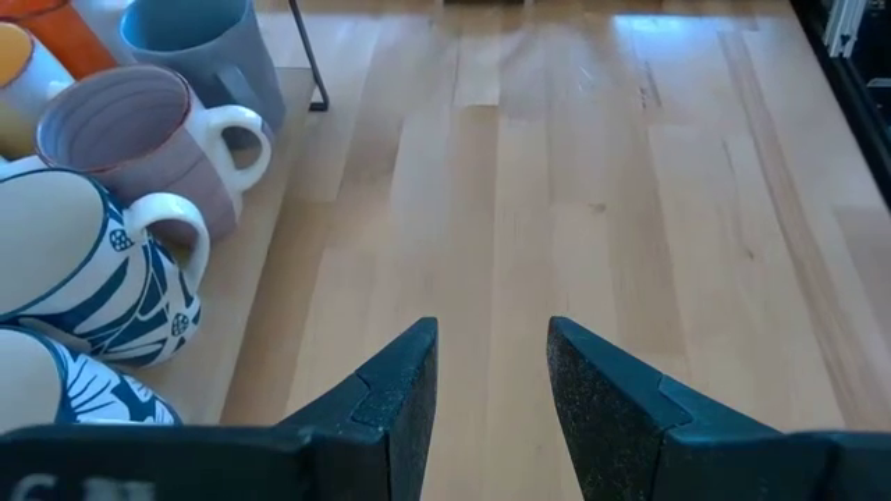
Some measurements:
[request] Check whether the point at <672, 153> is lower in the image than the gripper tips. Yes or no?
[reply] No
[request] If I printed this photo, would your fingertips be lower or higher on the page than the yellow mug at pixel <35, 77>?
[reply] Lower
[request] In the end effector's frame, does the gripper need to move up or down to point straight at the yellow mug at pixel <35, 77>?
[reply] Up
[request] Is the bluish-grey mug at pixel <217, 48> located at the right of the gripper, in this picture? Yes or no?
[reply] No
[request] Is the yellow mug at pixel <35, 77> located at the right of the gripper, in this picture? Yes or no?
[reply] No
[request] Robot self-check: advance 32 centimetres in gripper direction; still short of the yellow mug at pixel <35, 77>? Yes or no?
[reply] No
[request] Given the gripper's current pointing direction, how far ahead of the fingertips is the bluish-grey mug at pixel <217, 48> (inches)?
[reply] 8.9 inches
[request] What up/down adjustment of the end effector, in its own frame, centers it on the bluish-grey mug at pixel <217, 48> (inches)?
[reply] Up 3.3 inches
